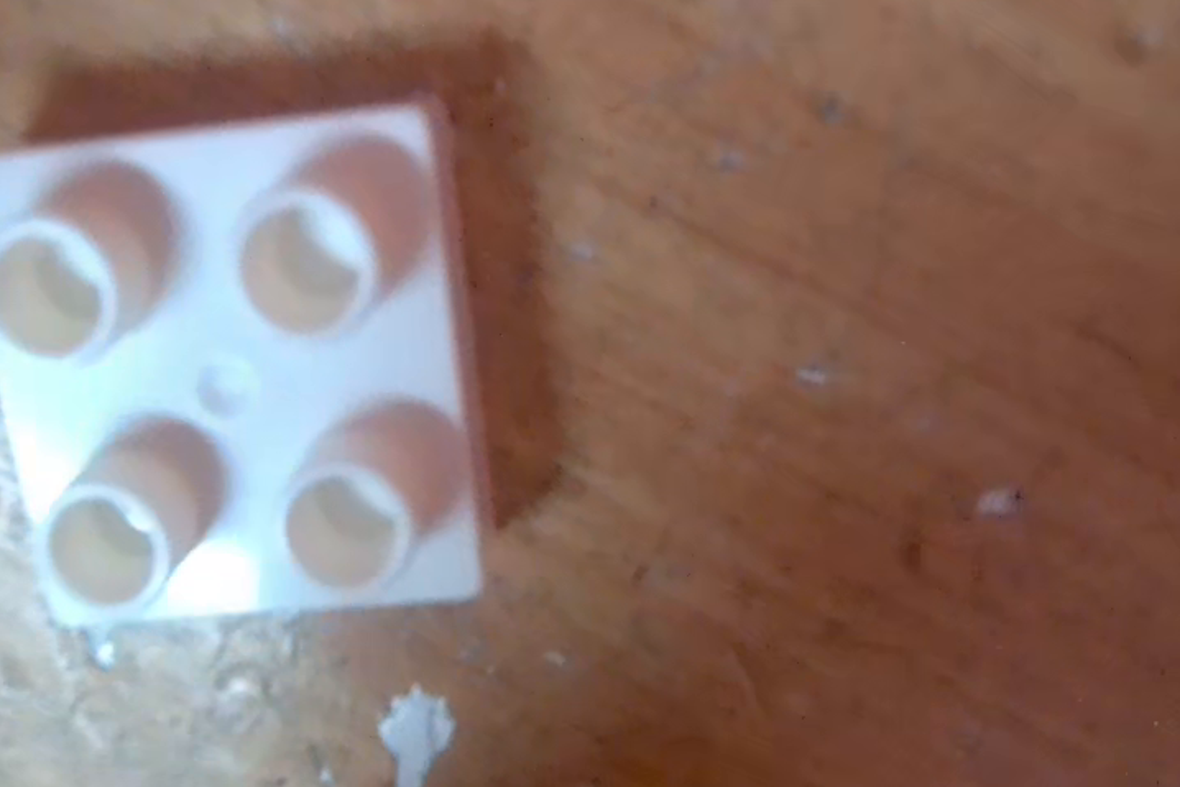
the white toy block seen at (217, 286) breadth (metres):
0.03
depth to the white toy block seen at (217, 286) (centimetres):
7
